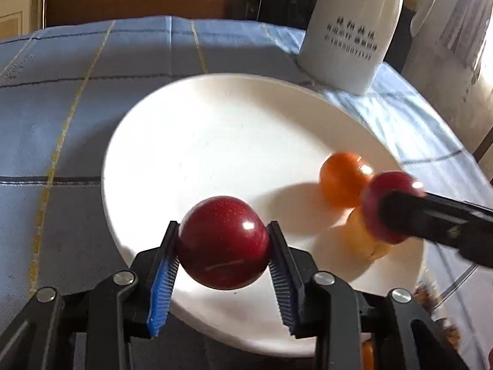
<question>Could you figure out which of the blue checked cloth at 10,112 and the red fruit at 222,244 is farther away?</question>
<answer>The blue checked cloth, by depth.</answer>
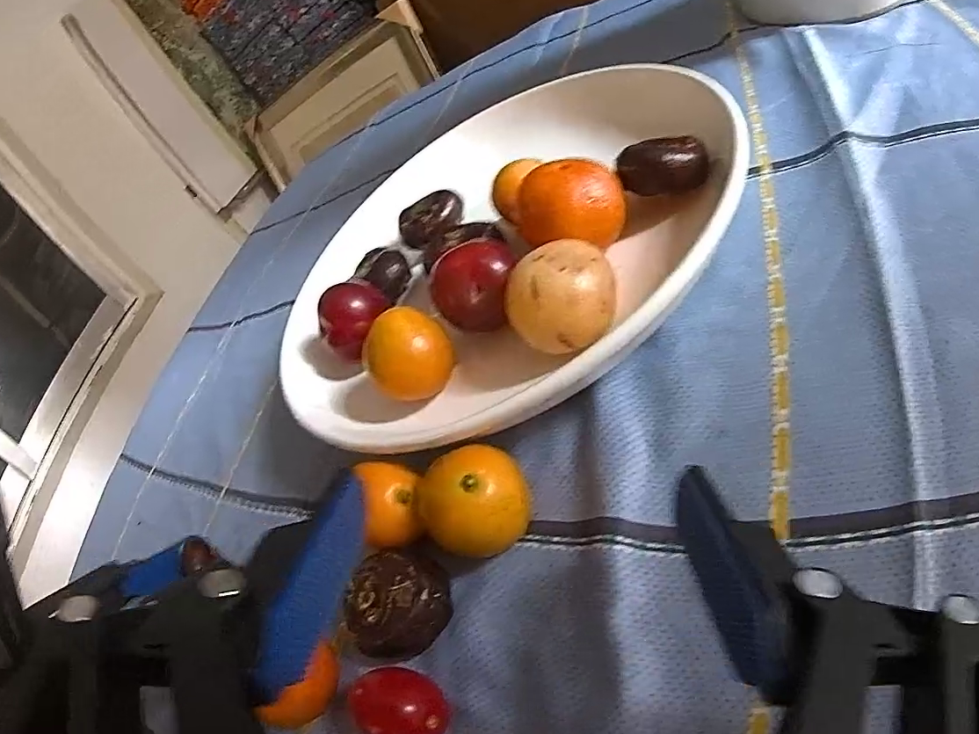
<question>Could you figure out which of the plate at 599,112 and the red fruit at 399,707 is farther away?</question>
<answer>The plate, by depth.</answer>
